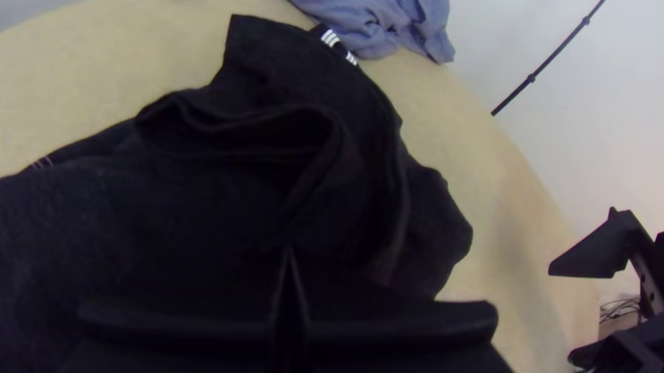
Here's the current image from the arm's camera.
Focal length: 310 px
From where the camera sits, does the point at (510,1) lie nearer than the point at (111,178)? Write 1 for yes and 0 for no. 0
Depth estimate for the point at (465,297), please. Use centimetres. 20.6 cm
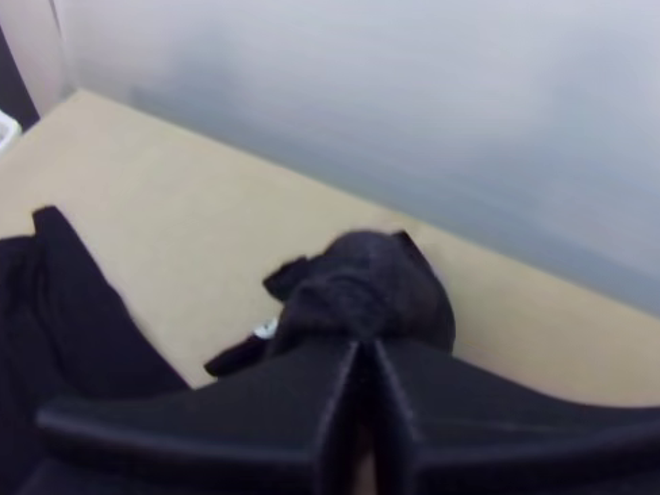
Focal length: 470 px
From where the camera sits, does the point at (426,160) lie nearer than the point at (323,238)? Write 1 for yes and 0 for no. 0
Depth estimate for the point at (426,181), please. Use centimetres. 56.7 cm
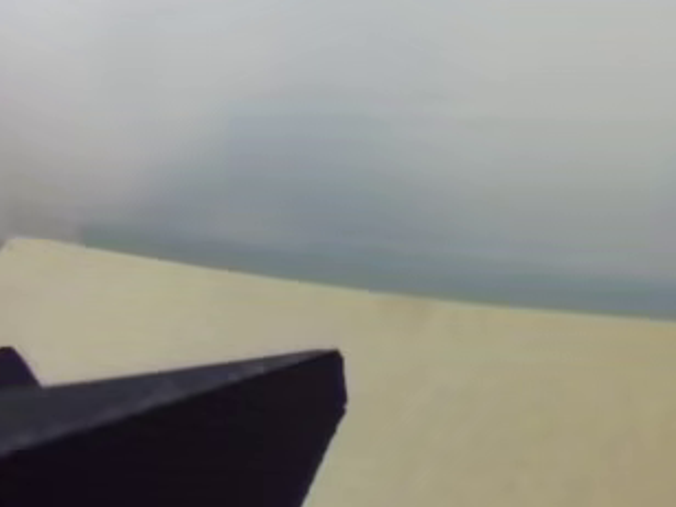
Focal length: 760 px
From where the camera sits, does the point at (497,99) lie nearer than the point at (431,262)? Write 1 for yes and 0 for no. 1
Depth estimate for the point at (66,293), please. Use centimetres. 79.2 cm
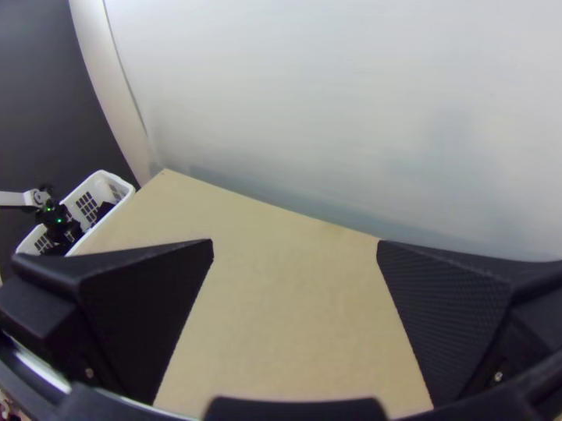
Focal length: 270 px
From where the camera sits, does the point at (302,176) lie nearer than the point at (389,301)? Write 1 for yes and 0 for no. 0
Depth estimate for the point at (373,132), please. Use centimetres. 48.0 cm
